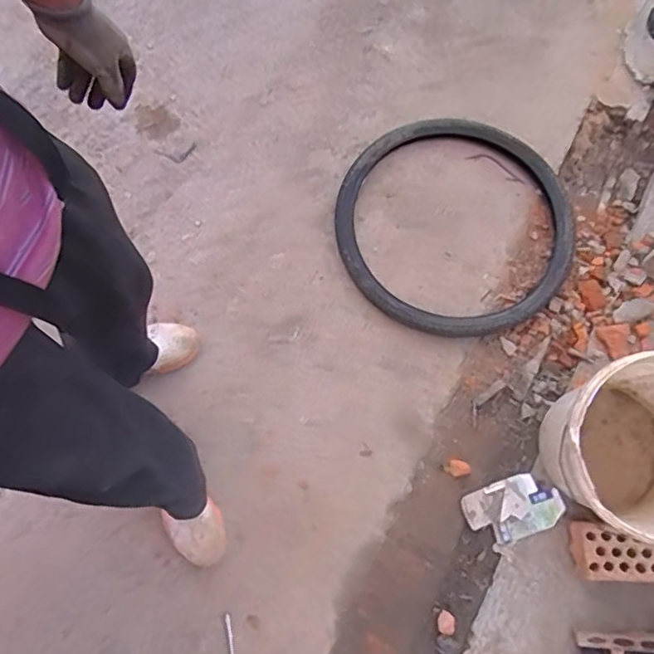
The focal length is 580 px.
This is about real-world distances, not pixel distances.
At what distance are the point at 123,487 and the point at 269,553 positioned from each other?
426mm

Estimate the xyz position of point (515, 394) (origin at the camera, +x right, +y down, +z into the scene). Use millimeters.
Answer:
(439, 157, 1353)

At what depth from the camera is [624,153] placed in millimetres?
1543

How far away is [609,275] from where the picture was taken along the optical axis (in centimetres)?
141.2

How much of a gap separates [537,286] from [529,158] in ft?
1.09

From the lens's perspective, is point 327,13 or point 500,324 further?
point 327,13

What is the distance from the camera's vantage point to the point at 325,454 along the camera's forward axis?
4.238 feet

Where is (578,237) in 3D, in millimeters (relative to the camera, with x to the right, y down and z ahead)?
(624, -222, 1445)

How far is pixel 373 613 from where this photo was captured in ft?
3.97

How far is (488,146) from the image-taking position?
58.61 inches

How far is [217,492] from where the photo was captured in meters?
1.26

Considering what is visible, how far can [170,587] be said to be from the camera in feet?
3.97

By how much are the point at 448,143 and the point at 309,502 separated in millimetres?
955

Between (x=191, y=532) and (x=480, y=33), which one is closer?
(x=191, y=532)

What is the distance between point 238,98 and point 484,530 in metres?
1.22

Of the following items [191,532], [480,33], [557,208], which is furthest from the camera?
[480,33]

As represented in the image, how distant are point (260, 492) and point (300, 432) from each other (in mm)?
155

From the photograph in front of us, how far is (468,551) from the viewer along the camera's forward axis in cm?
125.3

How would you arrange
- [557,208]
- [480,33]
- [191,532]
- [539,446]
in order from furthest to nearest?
[480,33] > [557,208] > [539,446] > [191,532]

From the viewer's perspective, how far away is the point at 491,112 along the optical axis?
5.135 feet

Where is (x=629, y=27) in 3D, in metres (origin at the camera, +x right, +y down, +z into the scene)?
(0.827, -0.818, 1.591)

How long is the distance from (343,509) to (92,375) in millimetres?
647
